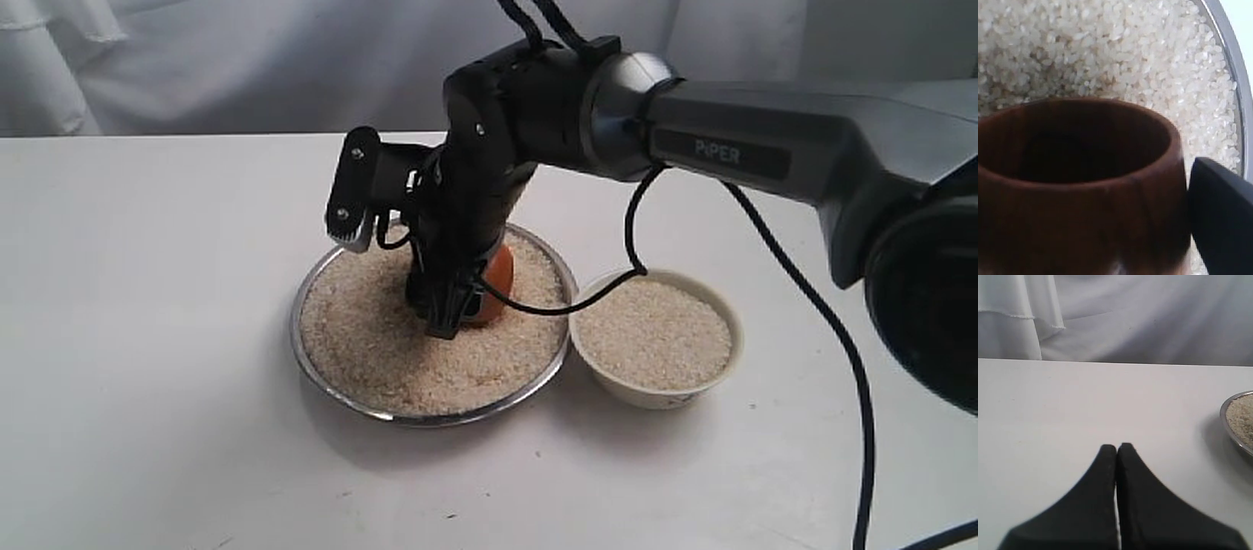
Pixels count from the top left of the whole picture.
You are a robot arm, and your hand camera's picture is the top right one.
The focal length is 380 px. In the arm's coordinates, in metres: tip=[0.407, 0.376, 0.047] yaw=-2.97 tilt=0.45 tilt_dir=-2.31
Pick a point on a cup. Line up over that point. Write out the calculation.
Cup: pixel (1072, 211)
Going straight down, the gripper lands at: (1073, 209)
Gap right in the picture ~ -0.014 m
Gap up in the picture ~ 0.013 m
Picture right, in the arm's axes = (cos(yaw), sin(yaw)) = (cos(-2.97), sin(-2.97)) = (-0.985, -0.171)
Picture up, in the arm's axes = (-sin(yaw), cos(yaw)) = (0.171, -0.985)
Move = gap right * picture right + gap up * picture up = -0.014 * (-0.985, -0.171) + 0.013 * (0.171, -0.985) = (0.016, -0.010) m
Goal = tip + move = (0.407, 0.376) + (0.016, -0.010) = (0.423, 0.366) m
Distance to move = sqrt(0.016**2 + (-0.010)**2) = 0.019 m
Lined up before the move (within 0.02 m)? 0.019 < 0.02, so yes
